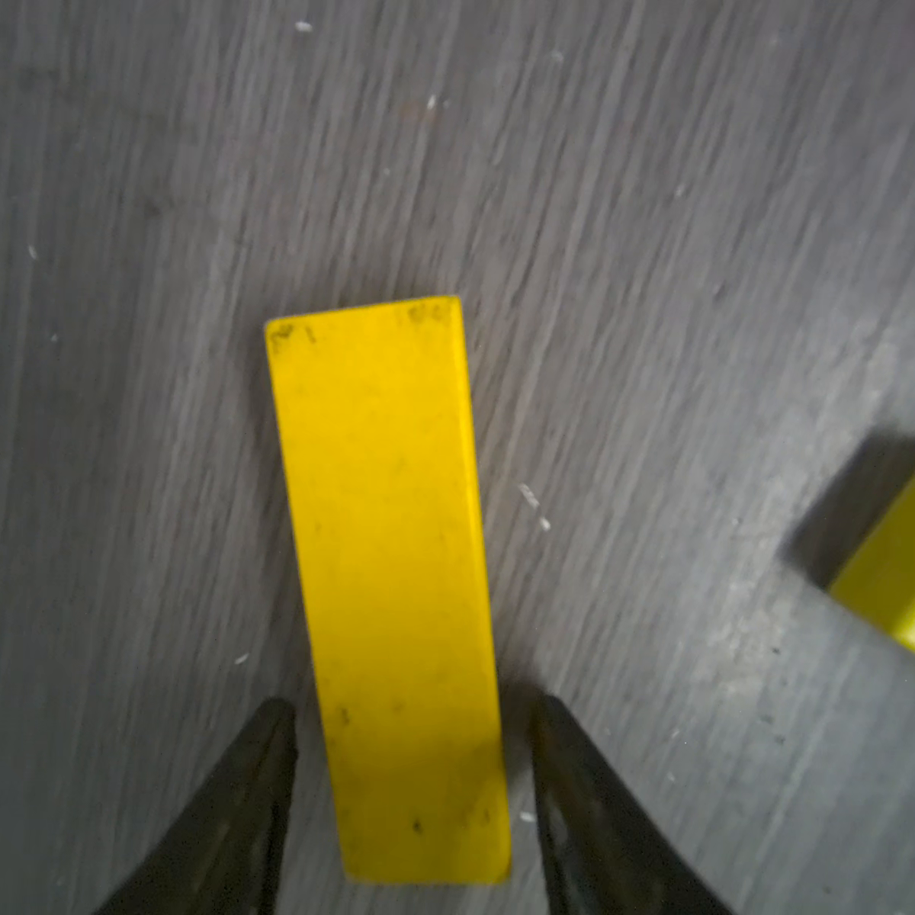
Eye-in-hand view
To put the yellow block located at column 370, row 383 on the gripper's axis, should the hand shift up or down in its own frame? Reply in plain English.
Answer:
In the end effector's frame, pointing straight at the yellow block located at column 370, row 383 requires the gripper to move up.
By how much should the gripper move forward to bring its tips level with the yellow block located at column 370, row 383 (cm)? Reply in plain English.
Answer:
The yellow block located at column 370, row 383 lies ahead of the gripper tips, along the gripper axis, by 0.7 cm.
